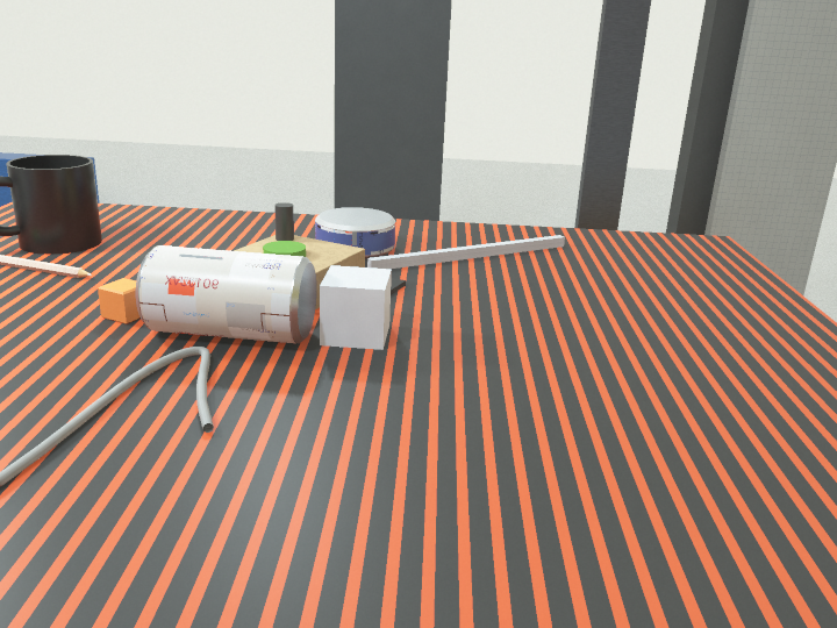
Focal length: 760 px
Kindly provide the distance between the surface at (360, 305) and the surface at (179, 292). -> 0.132 metres
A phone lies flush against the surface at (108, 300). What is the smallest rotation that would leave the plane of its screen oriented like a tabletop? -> 90 deg
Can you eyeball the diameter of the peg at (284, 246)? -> 0.038 metres
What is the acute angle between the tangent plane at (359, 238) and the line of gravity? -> 0 deg
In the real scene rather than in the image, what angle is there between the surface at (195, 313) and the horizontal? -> 82 deg
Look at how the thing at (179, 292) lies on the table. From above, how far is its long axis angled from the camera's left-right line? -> 6 deg
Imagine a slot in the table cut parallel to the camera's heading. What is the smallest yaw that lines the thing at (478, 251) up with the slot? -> 60 deg
